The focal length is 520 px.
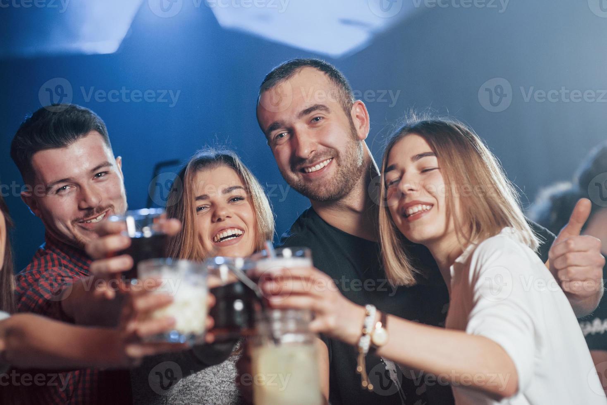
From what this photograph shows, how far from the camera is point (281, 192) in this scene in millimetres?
2834

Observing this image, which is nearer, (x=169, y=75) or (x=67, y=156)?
(x=67, y=156)

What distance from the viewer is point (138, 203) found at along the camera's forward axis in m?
2.90

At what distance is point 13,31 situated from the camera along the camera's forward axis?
304 centimetres

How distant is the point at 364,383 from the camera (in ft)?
4.79

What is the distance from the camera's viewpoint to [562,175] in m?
3.07

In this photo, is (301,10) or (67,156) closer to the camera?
(67,156)

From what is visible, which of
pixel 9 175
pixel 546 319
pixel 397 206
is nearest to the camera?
pixel 546 319

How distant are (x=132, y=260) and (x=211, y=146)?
158 centimetres

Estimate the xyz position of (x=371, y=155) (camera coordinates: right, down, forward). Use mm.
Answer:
(366, -252, 2818)

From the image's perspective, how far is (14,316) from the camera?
5.02 feet

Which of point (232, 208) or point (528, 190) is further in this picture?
point (528, 190)

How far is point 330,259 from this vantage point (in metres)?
2.60

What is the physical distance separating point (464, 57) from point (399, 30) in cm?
41

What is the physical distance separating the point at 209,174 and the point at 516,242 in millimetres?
1465

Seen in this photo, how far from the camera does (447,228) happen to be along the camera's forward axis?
7.06 feet

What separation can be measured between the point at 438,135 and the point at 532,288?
2.59ft

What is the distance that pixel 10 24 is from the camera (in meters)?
3.05

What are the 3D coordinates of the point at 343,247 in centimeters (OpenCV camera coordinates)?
(20, 23, 263)

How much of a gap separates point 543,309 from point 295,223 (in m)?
1.32

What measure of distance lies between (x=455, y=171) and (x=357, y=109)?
0.82m

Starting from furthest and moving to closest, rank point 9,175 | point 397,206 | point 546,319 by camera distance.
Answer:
point 9,175 > point 397,206 > point 546,319

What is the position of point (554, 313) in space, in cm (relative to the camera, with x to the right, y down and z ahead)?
(88, 39, 183)
